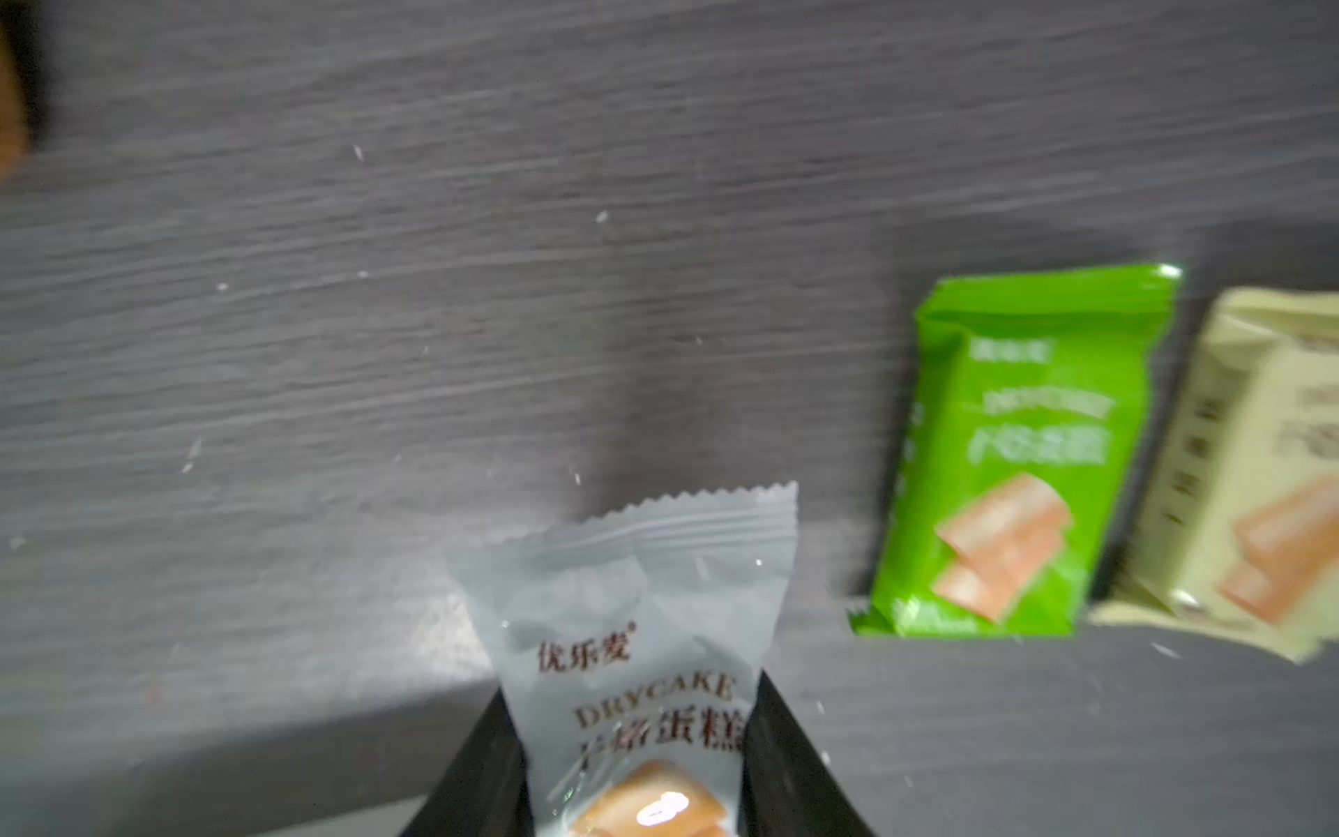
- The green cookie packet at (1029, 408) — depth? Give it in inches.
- About 3.8 in
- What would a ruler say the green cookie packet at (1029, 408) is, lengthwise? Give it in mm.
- About 77 mm
